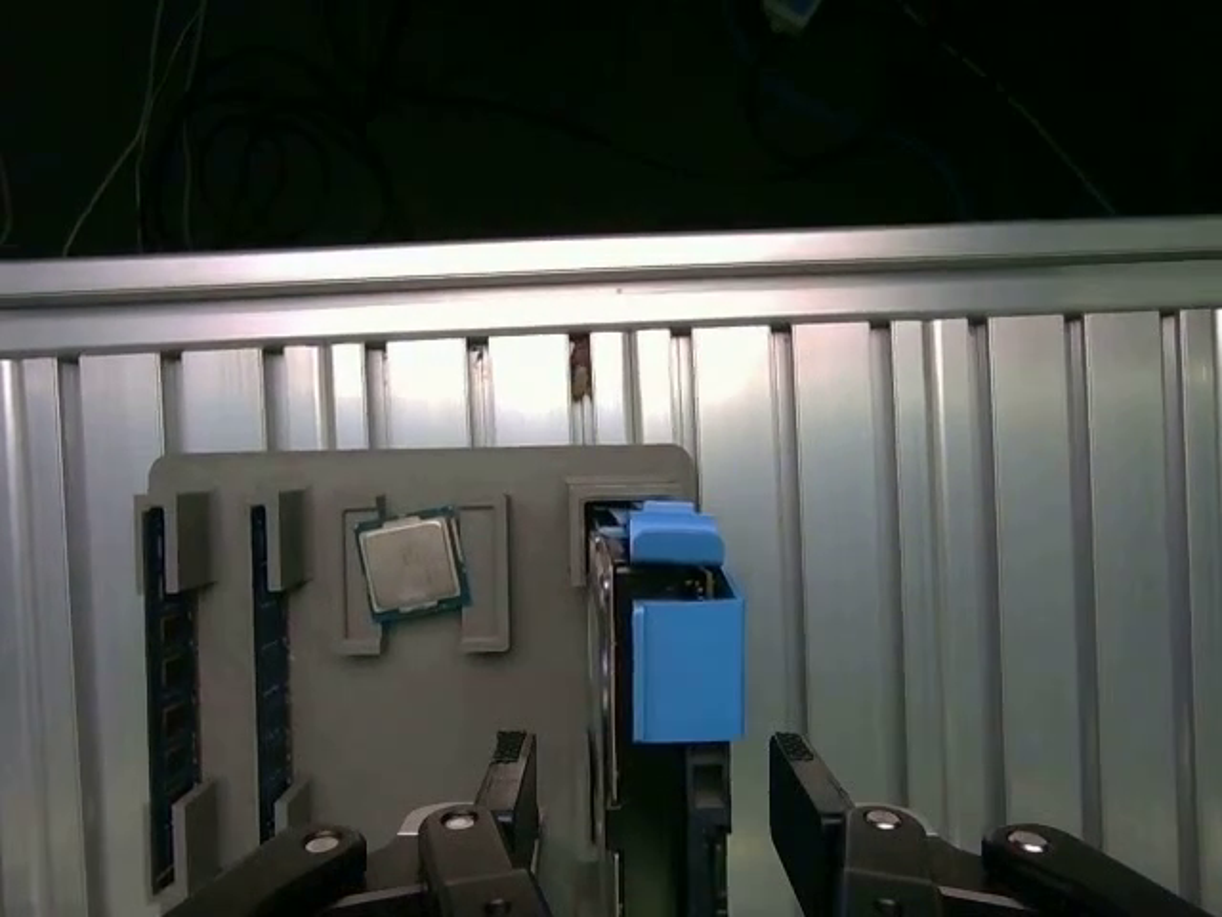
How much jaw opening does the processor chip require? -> 3.6cm.
